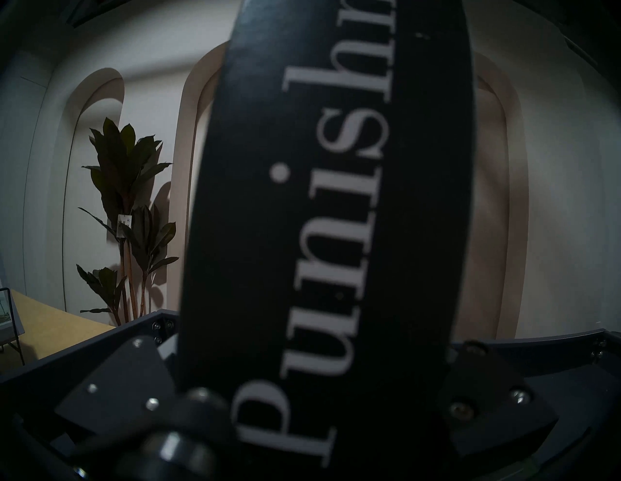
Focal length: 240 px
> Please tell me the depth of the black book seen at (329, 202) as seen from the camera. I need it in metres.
0.05 m.
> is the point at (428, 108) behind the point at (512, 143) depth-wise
No.
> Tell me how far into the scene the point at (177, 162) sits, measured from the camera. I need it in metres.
1.38 m.
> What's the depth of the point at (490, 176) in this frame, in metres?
1.34 m.
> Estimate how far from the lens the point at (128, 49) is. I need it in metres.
1.36 m.
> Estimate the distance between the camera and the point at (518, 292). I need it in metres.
1.19 m.
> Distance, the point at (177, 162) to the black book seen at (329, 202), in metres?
1.62 m.
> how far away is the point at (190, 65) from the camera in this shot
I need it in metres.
1.31 m.
